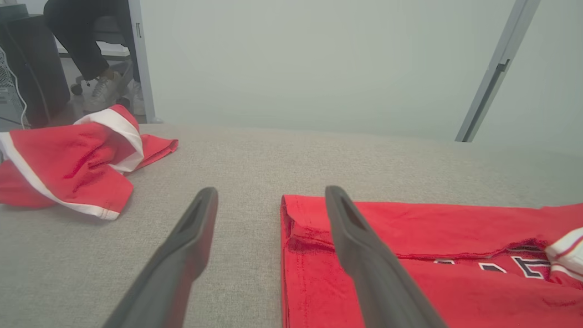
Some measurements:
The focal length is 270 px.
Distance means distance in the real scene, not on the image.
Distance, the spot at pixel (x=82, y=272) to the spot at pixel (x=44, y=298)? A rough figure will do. 3cm
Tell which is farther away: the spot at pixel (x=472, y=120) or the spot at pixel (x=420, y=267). The spot at pixel (x=472, y=120)
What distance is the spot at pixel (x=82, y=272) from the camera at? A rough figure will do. 22cm
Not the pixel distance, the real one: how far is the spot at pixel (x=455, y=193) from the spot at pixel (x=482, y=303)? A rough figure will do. 18cm
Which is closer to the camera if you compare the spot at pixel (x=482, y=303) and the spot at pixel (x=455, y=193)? The spot at pixel (x=482, y=303)
